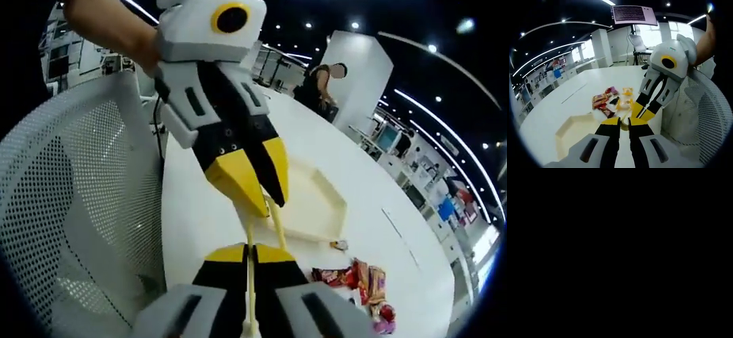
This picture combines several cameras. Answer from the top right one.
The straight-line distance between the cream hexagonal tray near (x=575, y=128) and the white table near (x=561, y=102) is 0.33 m.
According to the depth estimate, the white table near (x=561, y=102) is 0.38 m from the camera.
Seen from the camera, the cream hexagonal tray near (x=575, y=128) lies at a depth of 0.20 m.
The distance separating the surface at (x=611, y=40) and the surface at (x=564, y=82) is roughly 4.02 m.
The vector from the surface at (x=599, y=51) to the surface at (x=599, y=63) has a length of 0.72 m.
